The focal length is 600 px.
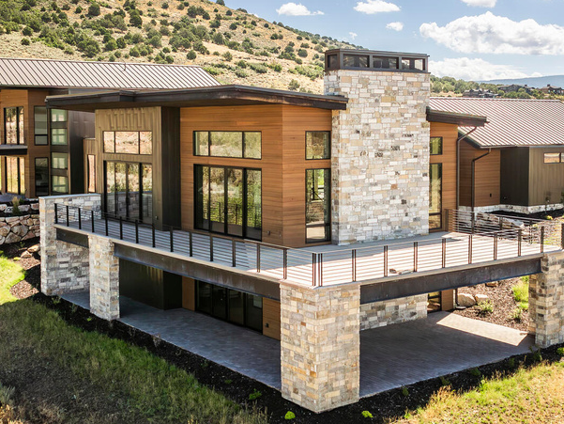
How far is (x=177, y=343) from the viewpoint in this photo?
1469 cm

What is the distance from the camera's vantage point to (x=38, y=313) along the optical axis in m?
17.4

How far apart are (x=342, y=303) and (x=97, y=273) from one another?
867 centimetres

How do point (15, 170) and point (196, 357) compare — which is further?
point (15, 170)

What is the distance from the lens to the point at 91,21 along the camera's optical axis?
59.2m

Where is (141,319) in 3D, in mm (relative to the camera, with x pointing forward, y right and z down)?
(16810, -3894, 2951)

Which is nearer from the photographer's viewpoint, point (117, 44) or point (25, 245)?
point (25, 245)

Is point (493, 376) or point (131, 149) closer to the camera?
point (493, 376)

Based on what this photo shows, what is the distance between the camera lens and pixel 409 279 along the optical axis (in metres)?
12.1

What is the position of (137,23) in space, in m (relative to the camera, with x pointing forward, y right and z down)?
(61.47, -14.98, -19.59)

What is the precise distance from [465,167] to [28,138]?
1739 centimetres

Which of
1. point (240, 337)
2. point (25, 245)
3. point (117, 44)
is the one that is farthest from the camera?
point (117, 44)

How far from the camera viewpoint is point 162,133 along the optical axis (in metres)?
16.5

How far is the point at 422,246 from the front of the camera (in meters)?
14.5

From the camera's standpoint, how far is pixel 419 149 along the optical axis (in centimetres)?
1599

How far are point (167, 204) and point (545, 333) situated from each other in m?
10.3

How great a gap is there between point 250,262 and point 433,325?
19.4 feet

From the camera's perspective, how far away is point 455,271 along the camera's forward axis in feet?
41.4

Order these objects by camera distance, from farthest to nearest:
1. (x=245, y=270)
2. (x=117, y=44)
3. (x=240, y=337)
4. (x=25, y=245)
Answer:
(x=117, y=44)
(x=25, y=245)
(x=240, y=337)
(x=245, y=270)

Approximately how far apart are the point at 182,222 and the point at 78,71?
450 inches

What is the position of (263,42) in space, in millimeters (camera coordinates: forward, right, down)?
(68890, -2175, -19720)

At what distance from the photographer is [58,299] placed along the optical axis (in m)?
18.6

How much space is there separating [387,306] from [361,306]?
0.78m
